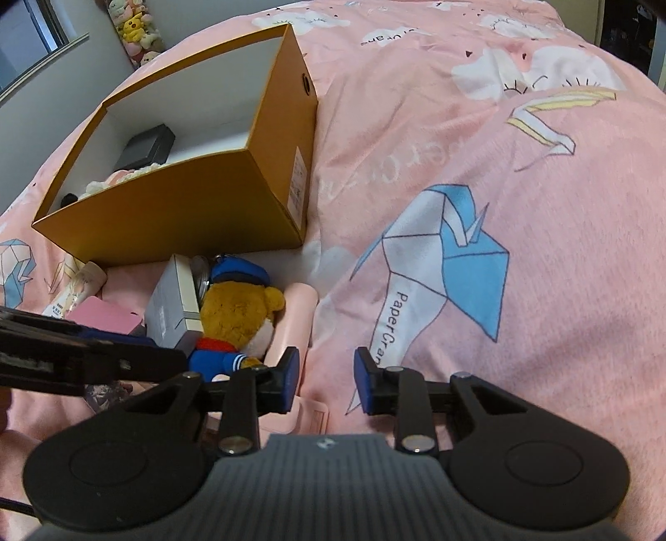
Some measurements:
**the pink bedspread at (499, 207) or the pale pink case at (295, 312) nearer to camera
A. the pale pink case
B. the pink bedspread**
B

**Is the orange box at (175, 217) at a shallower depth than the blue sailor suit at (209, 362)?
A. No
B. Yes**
A

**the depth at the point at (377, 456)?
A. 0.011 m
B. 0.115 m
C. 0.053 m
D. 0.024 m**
C

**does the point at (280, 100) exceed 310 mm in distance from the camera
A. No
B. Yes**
A

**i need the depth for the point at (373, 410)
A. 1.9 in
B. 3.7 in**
B

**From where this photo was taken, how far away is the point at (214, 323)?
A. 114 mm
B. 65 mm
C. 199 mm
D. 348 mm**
C

